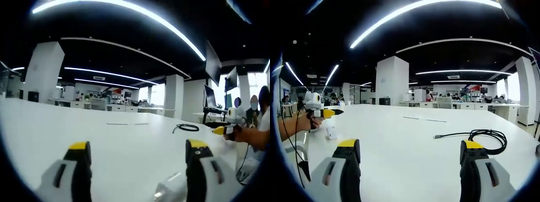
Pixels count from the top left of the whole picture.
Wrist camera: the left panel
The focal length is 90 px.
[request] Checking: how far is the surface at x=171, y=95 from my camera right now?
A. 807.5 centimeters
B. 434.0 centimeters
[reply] B
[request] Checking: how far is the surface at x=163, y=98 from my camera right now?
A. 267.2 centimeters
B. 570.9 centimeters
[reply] B
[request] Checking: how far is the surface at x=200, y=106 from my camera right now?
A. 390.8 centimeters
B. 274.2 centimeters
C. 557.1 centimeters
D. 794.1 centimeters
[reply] A
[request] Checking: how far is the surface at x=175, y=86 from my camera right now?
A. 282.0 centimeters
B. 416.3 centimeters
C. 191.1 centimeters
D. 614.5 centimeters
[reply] B
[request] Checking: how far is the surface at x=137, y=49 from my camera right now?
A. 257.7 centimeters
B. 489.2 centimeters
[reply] A
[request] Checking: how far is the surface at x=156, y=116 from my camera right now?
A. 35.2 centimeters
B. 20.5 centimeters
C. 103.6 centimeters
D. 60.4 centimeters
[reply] C
